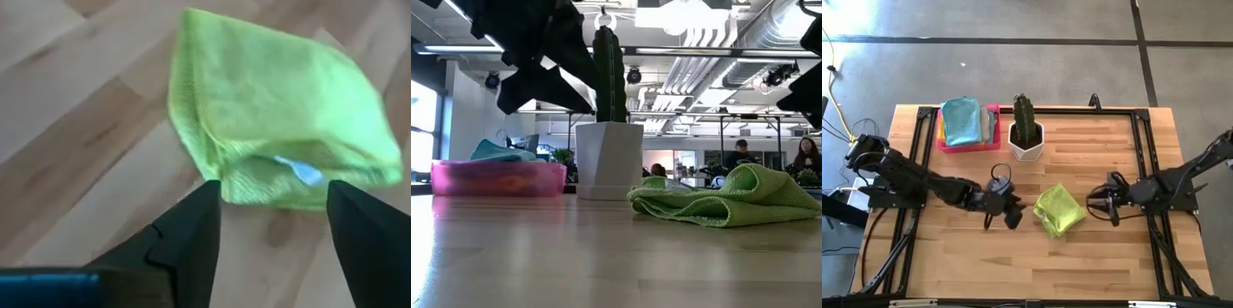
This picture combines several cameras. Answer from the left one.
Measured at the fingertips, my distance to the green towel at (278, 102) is 16.7 cm.
